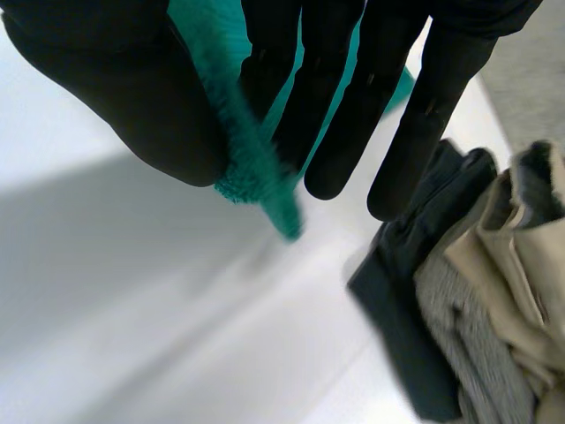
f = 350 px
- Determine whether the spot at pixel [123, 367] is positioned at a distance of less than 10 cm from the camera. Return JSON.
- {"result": false}
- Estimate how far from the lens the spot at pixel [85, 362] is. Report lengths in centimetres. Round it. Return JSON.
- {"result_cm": 19}
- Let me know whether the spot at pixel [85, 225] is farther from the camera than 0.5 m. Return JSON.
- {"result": false}
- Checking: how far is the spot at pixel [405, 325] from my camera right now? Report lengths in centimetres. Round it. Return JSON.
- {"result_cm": 28}
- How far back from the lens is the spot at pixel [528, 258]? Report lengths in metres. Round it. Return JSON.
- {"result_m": 0.21}
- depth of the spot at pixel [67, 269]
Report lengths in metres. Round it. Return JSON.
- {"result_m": 0.19}
